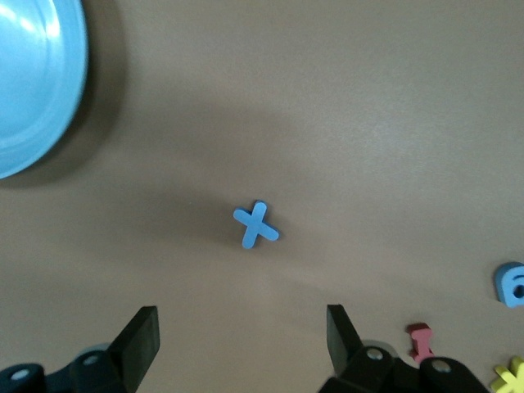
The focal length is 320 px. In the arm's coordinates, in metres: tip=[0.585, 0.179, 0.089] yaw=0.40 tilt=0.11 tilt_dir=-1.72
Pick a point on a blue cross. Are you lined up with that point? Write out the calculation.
Blue cross: at (257, 227)
Spot straight below the gripper: (255, 248)
Error right in the picture ≈ 0.002 m
Error up in the picture ≈ 0.021 m
Picture right, in the arm's axes = (cos(yaw), sin(yaw)) = (cos(0.40), sin(0.40)) = (0.921, 0.389)
Picture up, in the arm's axes = (-sin(yaw), cos(yaw)) = (-0.389, 0.921)
Move = error right * picture right + error up * picture up = 0.002 * (0.921, 0.389) + 0.021 * (-0.389, 0.921) = (-0.006, 0.020) m
Target = tip + move = (0.585, 0.179) + (-0.006, 0.020) = (0.579, 0.199) m
Distance to move = sqrt((-0.006)^2 + 0.020^2) = 0.021 m
Lined up (within 0.02 m)? 0.021 >= 0.02, so no
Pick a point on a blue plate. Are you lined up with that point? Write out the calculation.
Blue plate: at (42, 32)
Spot straight below the gripper: (255, 248)
Error right in the picture ≈ -0.145 m
Error up in the picture ≈ 0.162 m
Picture right, in the arm's axes = (cos(yaw), sin(yaw)) = (cos(0.40), sin(0.40)) = (0.921, 0.389)
Picture up, in the arm's axes = (-sin(yaw), cos(yaw)) = (-0.389, 0.921)
Move = error right * picture right + error up * picture up = -0.145 * (0.921, 0.389) + 0.162 * (-0.389, 0.921) = (-0.197, 0.093) m
Target = tip + move = (0.585, 0.179) + (-0.197, 0.093) = (0.388, 0.272) m
Distance to move = sqrt((-0.197)^2 + 0.093^2) = 0.218 m
Lined up (within 0.02 m)? 0.218 >= 0.02, so no
